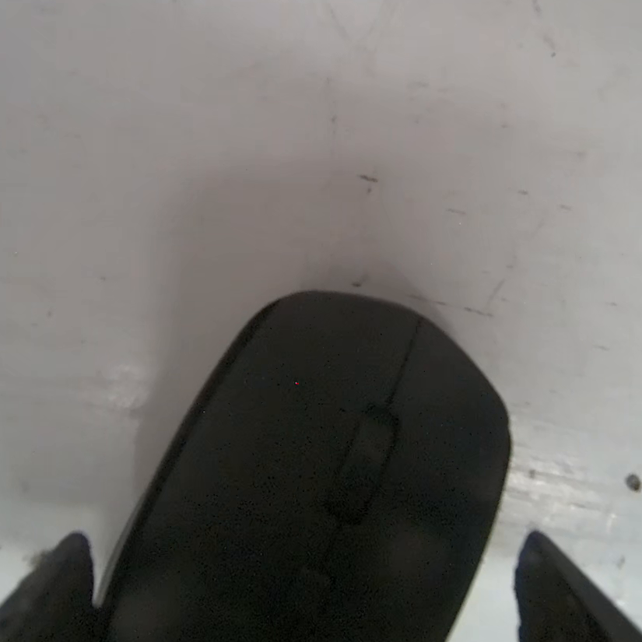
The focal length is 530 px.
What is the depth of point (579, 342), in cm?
10.3
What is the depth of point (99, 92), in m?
0.10
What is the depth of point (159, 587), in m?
0.08
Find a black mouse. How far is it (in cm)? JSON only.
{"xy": [285, 419], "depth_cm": 8.4}
